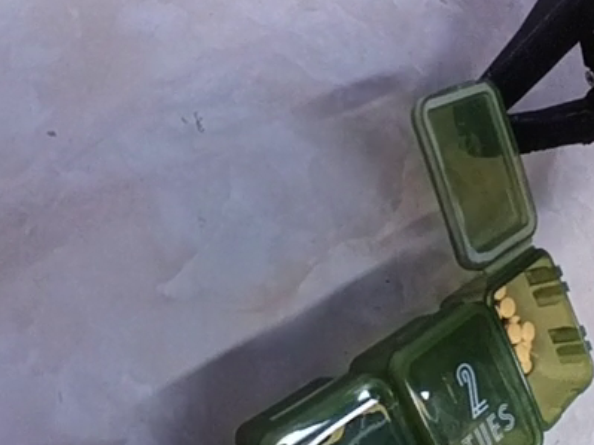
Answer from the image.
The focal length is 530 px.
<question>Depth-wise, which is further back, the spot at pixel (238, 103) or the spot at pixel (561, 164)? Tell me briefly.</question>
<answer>Farther: the spot at pixel (561, 164)</answer>
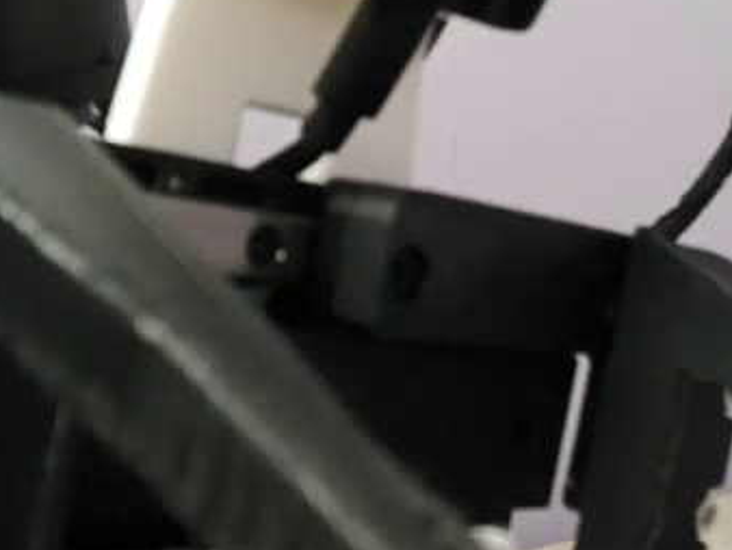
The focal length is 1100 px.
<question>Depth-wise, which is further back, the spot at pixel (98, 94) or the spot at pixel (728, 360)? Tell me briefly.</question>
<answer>Farther: the spot at pixel (98, 94)</answer>
